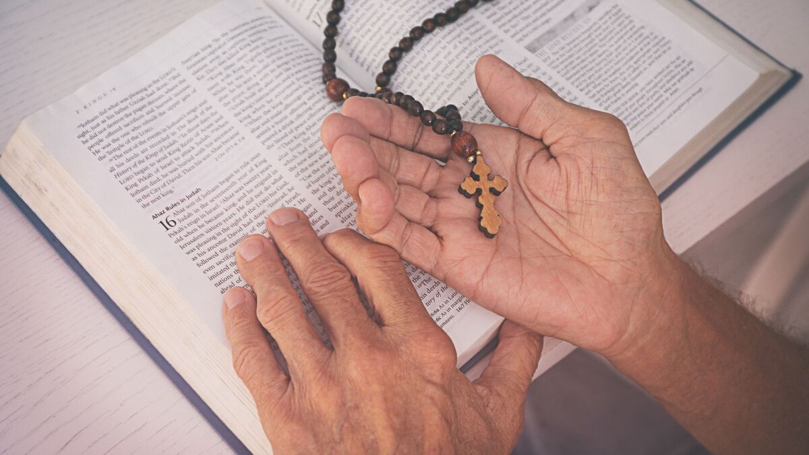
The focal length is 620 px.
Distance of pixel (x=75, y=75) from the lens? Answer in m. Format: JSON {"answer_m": 0.353}
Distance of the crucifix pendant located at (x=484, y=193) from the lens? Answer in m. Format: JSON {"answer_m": 0.294}
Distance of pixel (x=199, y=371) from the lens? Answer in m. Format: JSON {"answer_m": 0.289}
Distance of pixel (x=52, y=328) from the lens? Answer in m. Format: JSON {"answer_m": 0.302}
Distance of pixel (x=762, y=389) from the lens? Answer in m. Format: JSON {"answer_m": 0.332}
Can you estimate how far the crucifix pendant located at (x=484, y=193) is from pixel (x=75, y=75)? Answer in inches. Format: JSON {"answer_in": 9.5}
